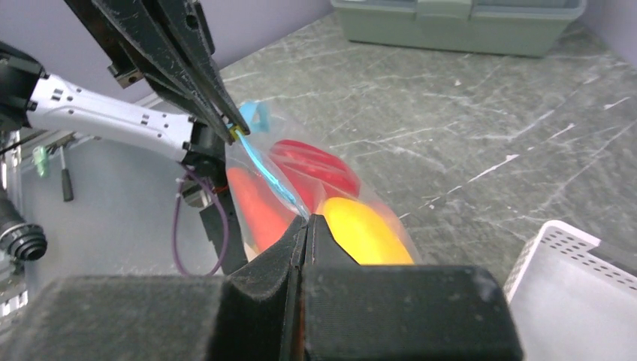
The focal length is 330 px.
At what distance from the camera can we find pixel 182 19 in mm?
199

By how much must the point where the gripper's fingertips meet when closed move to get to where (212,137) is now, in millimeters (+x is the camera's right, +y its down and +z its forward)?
(-173, -85, 369)

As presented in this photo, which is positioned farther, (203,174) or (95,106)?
(203,174)

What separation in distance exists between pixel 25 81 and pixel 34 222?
0.435 meters

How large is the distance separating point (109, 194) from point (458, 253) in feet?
2.280

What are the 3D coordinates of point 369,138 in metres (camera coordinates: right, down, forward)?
(0.086, -0.077, 0.625)

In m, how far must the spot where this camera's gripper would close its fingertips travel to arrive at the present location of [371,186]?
0.448

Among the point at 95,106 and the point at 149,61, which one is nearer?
the point at 149,61

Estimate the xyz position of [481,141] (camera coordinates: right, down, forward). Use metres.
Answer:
(0.282, -0.068, 0.583)

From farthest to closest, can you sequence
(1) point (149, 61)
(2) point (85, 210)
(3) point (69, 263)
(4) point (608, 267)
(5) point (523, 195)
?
(2) point (85, 210), (3) point (69, 263), (5) point (523, 195), (4) point (608, 267), (1) point (149, 61)

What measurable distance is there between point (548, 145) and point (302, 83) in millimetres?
483

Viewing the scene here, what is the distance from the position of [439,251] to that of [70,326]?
547 millimetres

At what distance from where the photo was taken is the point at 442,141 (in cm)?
59.6

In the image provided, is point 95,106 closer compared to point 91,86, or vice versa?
point 95,106

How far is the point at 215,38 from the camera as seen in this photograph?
73.0cm

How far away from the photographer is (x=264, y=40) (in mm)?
782

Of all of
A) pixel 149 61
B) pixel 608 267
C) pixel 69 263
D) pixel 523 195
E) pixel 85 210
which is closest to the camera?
pixel 149 61

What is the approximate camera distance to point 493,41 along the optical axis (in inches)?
23.84

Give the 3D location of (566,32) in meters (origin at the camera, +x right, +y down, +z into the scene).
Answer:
(0.475, -0.287, 0.634)

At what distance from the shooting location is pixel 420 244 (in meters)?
0.535

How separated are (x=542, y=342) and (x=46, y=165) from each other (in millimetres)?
1024

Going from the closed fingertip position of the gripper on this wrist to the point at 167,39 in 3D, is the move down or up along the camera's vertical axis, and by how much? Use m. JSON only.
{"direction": "up", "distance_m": 0.106}

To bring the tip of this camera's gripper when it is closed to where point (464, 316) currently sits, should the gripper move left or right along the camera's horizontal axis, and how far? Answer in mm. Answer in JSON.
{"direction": "right", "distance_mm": 19}

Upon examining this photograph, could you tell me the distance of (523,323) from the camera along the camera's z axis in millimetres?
466

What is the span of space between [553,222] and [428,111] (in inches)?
11.33

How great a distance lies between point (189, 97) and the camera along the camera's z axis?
0.220 m

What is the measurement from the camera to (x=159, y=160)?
69.2 centimetres
